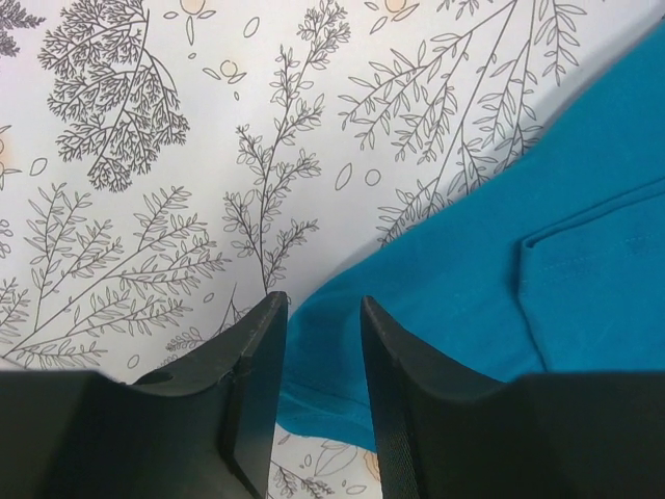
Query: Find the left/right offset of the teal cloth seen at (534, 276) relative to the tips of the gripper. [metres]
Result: right 0.083 metres
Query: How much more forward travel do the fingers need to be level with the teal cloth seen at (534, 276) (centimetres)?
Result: 1.3 centimetres
